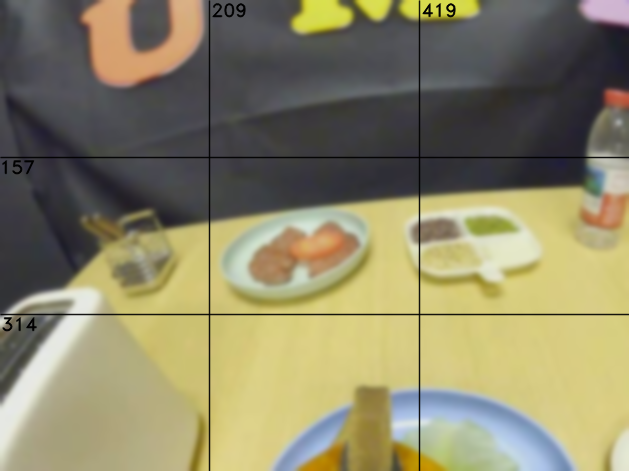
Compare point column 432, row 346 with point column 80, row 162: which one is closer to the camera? Point column 432, row 346.
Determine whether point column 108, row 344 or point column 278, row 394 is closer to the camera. Point column 108, row 344.
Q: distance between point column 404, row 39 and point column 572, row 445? 75.9 centimetres.
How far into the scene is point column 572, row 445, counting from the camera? 18.6 centimetres.
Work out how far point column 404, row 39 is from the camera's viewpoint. 63.7 centimetres.
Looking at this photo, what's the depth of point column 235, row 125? 74.4 centimetres.
